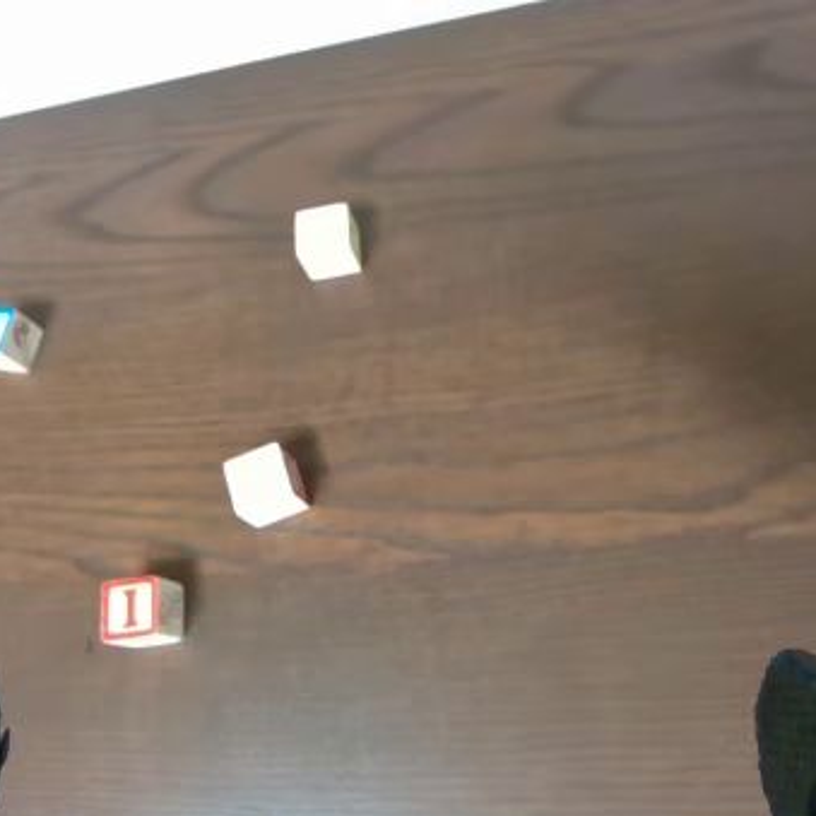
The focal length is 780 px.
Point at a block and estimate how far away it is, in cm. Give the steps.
Position in the image: (140, 600)
Edge pixels: (102, 611), (184, 611)
Apparent size = 184 - 102 = 82 px
Physical size ≈ 4.0 cm
Distance = focal length × physical size / apparent size = 780 × 4.0 / 82 = 38.0 cm
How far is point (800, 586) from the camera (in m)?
0.343
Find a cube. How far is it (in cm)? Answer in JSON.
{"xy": [1, 340], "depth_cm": 46.4}
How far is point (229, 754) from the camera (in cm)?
37.9
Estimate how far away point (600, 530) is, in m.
0.372
